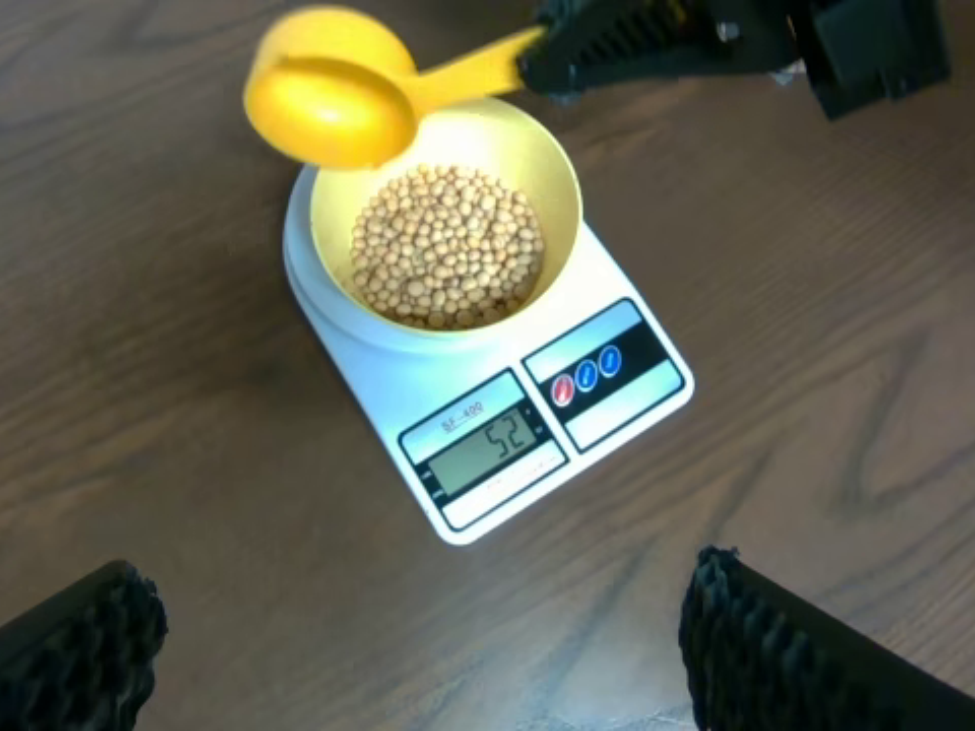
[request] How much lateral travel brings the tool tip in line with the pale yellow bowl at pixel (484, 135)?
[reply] Looks like 1.2 inches to the right.
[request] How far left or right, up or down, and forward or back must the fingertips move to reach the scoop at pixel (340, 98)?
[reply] The scoop at pixel (340, 98) is 1.2 inches to the left, 2.2 inches up and 7.3 inches forward.
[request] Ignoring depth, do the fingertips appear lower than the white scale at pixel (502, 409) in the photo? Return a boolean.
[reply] True.
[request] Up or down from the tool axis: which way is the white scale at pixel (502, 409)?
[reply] For pointing at the white scale at pixel (502, 409), the required vertical shift in the gripper's own frame is down.
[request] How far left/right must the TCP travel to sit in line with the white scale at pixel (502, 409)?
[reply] Around 1.6 inches to the right.
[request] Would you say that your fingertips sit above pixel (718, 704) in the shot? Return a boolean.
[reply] True.
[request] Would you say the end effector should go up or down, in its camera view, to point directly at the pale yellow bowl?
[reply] Camera frame says up.
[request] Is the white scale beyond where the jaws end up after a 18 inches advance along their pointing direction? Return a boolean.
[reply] False
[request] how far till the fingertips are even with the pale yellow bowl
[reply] I'd say 10.4 inches.
